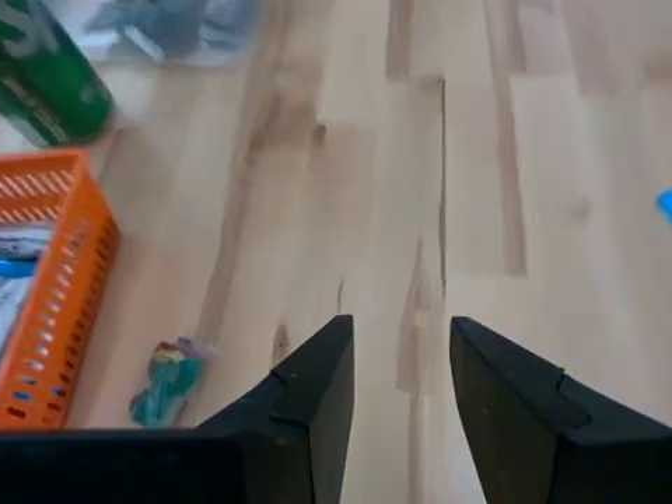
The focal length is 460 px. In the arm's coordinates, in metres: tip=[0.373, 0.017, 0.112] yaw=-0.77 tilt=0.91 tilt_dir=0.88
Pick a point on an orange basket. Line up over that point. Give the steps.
Orange basket: pixel (24, 188)
Where the gripper would land: (411, 430)
Error right in the image ≈ -0.210 m
Error up in the image ≈ 0.126 m
Image right, in the arm's axes = (cos(yaw), sin(yaw)) = (cos(-0.77), sin(-0.77)) = (0.718, -0.696)
Image up, in the arm's axes = (-sin(yaw), cos(yaw)) = (0.696, 0.718)
Move = error right × image right + error up × image up = -0.210 × (0.718, -0.696) + 0.126 × (0.696, 0.718) = (-0.063, 0.237) m
Goal = tip + move = (0.373, 0.017) + (-0.063, 0.237) = (0.310, 0.254) m
Distance to move = √((-0.063)² + 0.237²) = 0.245 m
Lined up before the move (within 0.02 m)? 0.245 ≥ 0.02, so no
